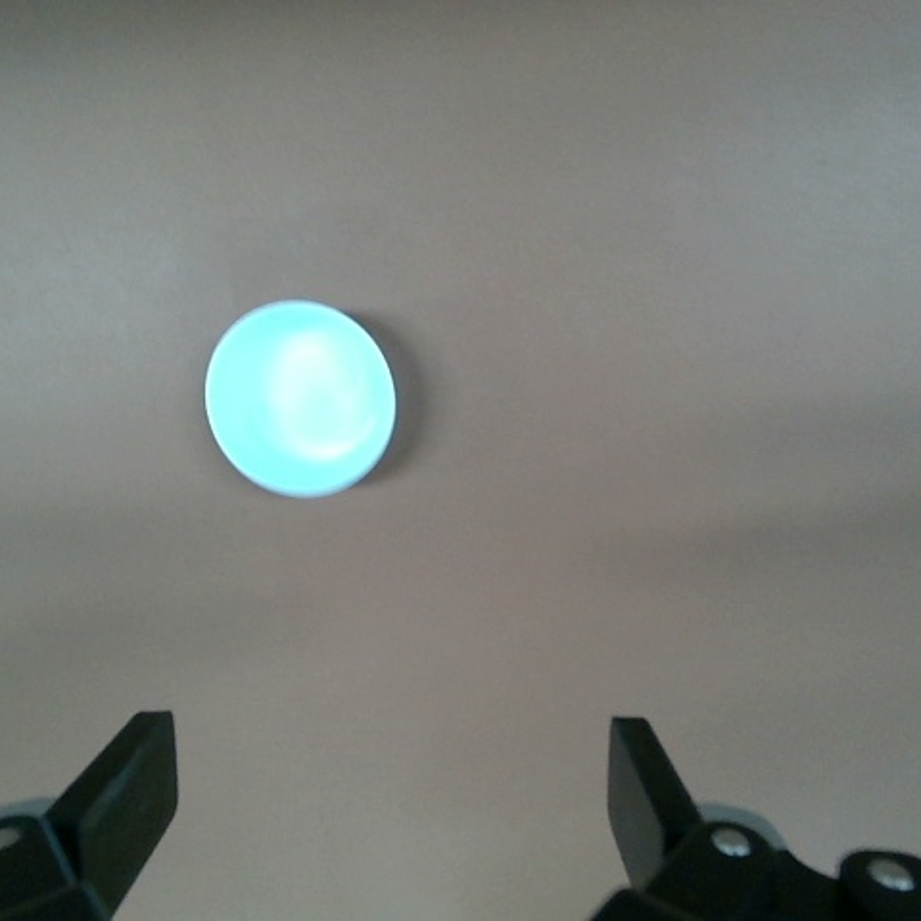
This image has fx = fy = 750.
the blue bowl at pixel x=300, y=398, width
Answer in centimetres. Around 12.4 centimetres across.
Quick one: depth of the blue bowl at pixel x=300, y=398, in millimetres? Around 499 millimetres.
